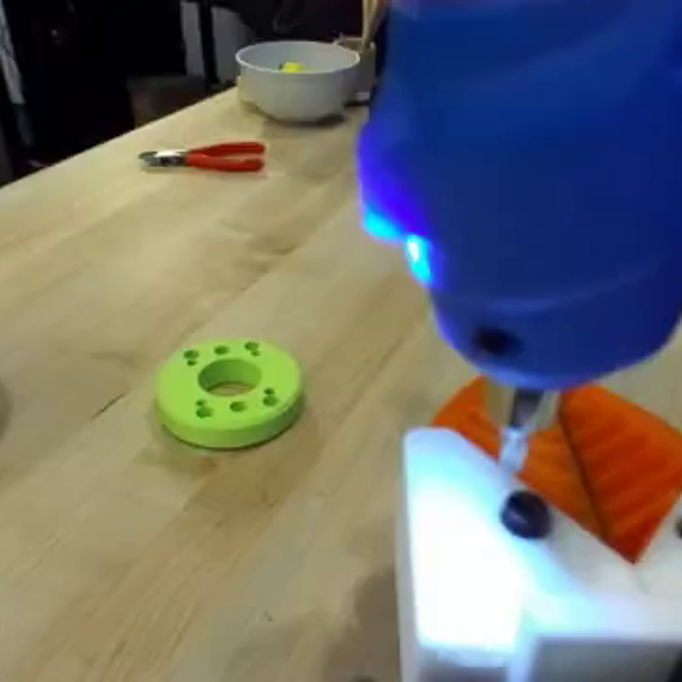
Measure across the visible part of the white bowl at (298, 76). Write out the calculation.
Actual size ≈ 14.7 cm
Opposite edges: (237, 81), (358, 81)
Size in the image = 358 - 237 = 121 px
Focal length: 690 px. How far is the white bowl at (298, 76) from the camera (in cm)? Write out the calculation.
Distance = focal length × actual size / size in the image = 690 × 14.7 / 121 = 83.8 cm
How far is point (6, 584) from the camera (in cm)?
32.4
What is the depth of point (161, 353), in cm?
47.3
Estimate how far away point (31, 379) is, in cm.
44.6
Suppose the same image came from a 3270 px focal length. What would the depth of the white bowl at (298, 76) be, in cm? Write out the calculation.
Distance = focal length × actual size / size in the image = 3270 × 14.7 / 121 = 397.3 cm
